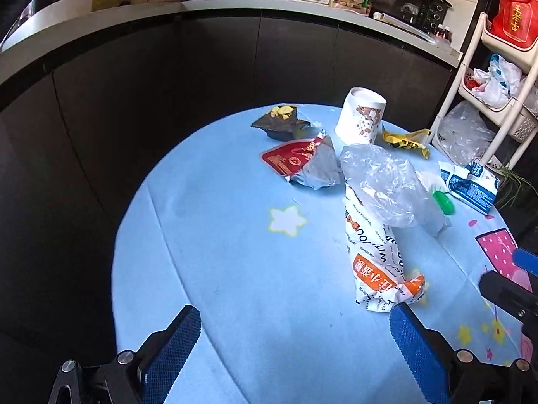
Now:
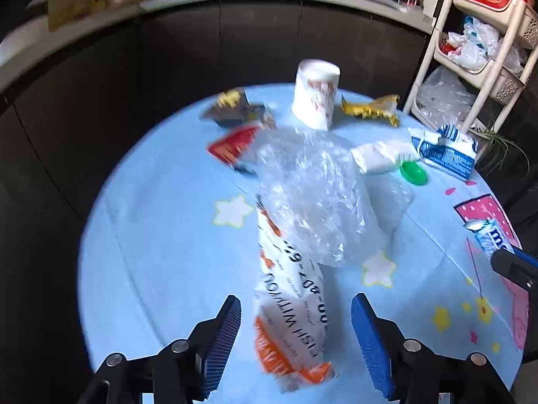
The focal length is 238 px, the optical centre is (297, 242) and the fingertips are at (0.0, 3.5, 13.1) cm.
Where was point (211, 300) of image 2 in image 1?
[265, 300]
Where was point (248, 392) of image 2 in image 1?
[296, 396]
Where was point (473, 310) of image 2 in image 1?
[490, 331]
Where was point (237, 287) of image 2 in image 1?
[292, 292]
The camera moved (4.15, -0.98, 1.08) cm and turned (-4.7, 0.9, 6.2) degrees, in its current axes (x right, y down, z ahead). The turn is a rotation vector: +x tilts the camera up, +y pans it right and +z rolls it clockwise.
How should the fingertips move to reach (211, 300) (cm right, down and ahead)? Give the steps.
Match in image 1: (265, 300)
Lens distortion: too large to triangulate
Depth by eye ≈ 16.6 cm
Right of the camera ≈ -6.4 cm
Down from the camera ≈ 4.3 cm
Offset = (right, down, depth) - fingertips = (-6.4, 4.3, 16.6) - (0.0, 3.5, 13.1) = (-6.4, 0.8, 3.5) cm
Is that point where the fingertips would close? no
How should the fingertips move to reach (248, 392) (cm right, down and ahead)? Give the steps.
Match in image 1: (296, 396)
Lens distortion: too large to triangulate
Depth by eye ≈ 13.5 cm
Right of the camera ≈ -3.3 cm
Down from the camera ≈ 10.1 cm
Offset = (right, down, depth) - fingertips = (-3.3, 10.1, 13.5) - (0.0, 3.5, 13.1) = (-3.3, 6.6, 0.4) cm
Is that point where the fingertips would close? no
